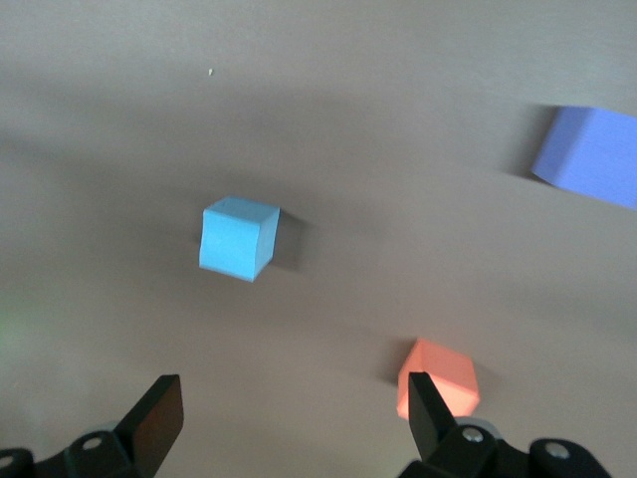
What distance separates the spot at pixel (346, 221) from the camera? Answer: 408 millimeters
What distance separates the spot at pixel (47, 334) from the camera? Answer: 560 millimeters
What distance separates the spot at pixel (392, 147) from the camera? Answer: 371 millimeters
